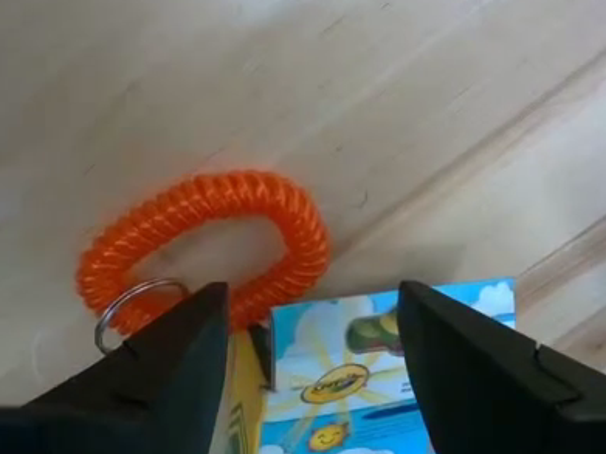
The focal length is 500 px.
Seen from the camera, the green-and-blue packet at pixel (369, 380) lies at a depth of 13.1 centimetres.
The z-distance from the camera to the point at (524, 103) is 12.3 centimetres.
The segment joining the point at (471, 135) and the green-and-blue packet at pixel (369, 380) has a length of 6.6 centimetres.
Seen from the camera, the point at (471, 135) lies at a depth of 12.4 centimetres.
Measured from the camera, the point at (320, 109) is 10.6 centimetres away.
